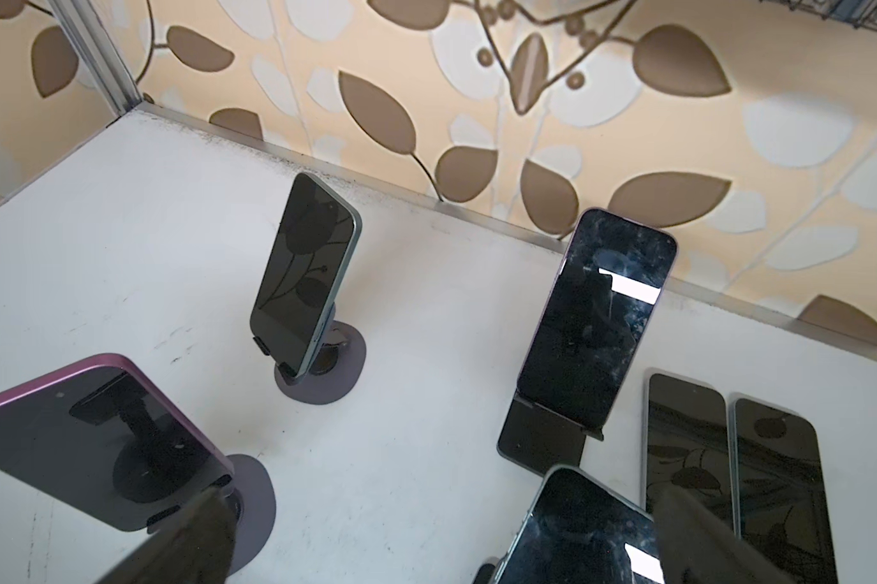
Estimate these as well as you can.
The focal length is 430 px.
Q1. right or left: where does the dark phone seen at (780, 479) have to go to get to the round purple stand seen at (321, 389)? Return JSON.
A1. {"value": "left"}

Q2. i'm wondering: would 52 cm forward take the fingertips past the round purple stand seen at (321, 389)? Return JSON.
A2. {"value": true}

